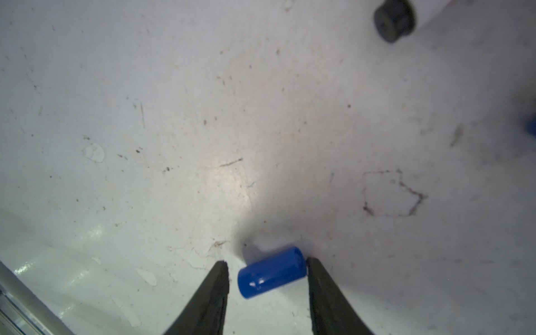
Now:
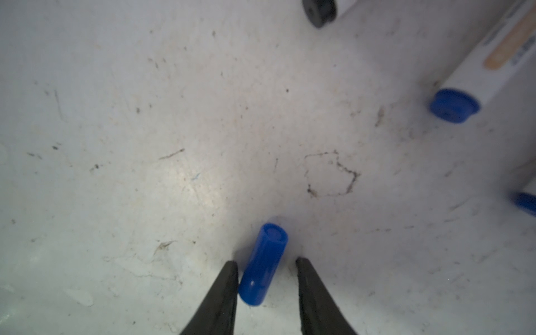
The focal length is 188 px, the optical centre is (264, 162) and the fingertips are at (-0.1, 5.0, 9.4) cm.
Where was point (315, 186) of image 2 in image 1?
[372, 204]
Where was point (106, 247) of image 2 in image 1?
[170, 238]
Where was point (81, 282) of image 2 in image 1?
[149, 264]
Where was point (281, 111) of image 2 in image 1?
[341, 127]
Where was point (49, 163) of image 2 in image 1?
[132, 163]
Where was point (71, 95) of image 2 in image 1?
[153, 108]
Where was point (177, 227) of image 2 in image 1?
[231, 229]
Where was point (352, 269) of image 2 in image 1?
[409, 297]
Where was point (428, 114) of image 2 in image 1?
[523, 134]
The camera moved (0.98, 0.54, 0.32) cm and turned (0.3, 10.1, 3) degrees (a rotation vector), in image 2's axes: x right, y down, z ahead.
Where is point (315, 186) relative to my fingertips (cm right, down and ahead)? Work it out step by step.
Same point in image 1: (372, 204)
Lens distortion: small
Without the rotation = (372, 204) rotated by (-0.3, -10.1, -3) degrees = (334, 197)
Parallax in x = 334 - 315 = 19 px
Pixels from centre = 334 - 264 = 70 px
Depth = (focal length · move right - pixels from centre · move ahead) / parallax = (188 · 0.98 - 70 · 0.32) / 19 = (184.24 - 22.4) / 19 = 161.84 / 19 = 8.5 cm
Right of the camera = (x - centre x) · depth / focal length = (315 - 264) · 8.5 / 188 = 2.3 cm
Down from the camera = (y - centre y) · depth / focal length = (186 - 162) · 8.5 / 188 = 1.1 cm
From the fingertips = (right, down, depth) - fingertips = (2.3, 1.1, 8.5) - (-0.1, 5.0, 9.4) = (2.4, -3.9, -0.9) cm
Between the fingers? no
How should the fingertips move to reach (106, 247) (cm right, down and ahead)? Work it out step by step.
Same point in image 1: (170, 238)
Lens distortion: small
Without the rotation = (170, 238) rotated by (-0.3, -10.1, -3) degrees = (129, 254)
Parallax in x = 129 - 106 = 23 px
Pixels from centre = 129 - 264 = -135 px
Depth = (focal length · move right - pixels from centre · move ahead) / parallax = (188 · 0.98 - (-135) · 0.32) / 23 = (184.24 - (-43.2)) / 23 = 227.44 / 23 = 9.9 cm
Right of the camera ≈ -8.3 cm
Down from the camera ≈ 4.2 cm
From the fingertips = (right, down, depth) - fingertips = (-8.3, 4.2, 9.9) - (-0.1, 5.0, 9.4) = (-8.2, -0.8, 0.5) cm
Between the fingers? no
